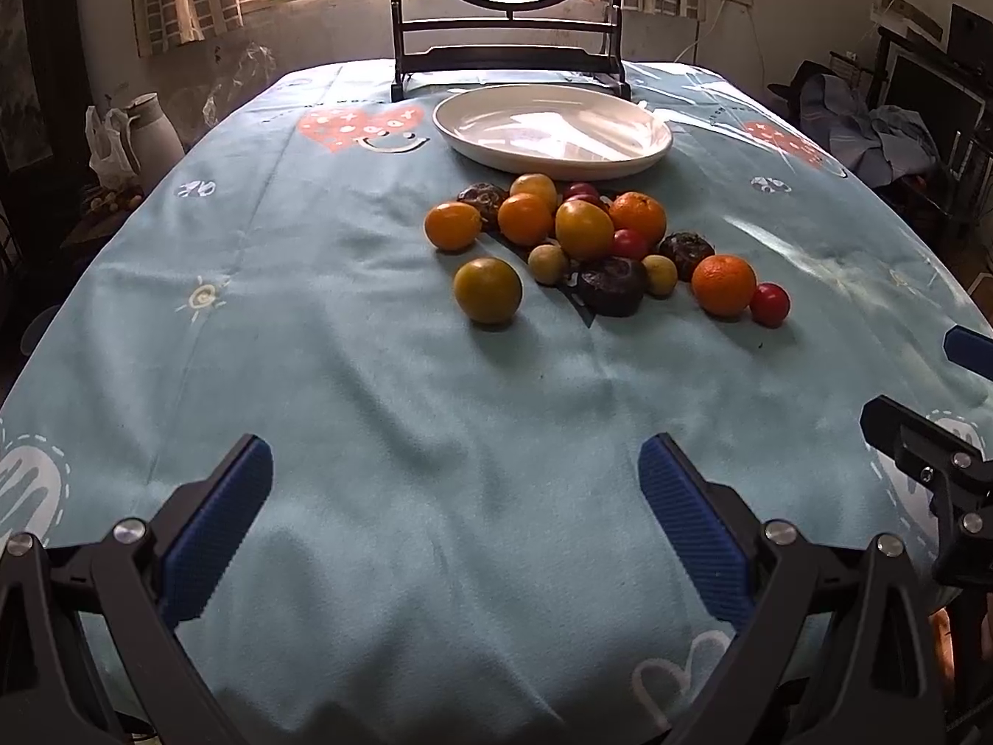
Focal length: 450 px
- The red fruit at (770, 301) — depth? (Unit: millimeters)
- 245 mm from the camera.
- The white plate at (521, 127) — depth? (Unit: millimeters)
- 483 mm from the camera.
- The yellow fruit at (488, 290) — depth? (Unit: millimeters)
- 251 mm from the camera.
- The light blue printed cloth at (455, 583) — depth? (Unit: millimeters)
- 151 mm from the camera.
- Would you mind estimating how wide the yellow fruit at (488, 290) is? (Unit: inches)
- Best guess: 1.5 in.
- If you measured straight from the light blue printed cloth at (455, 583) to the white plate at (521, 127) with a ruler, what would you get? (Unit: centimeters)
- 46.0 cm or so.
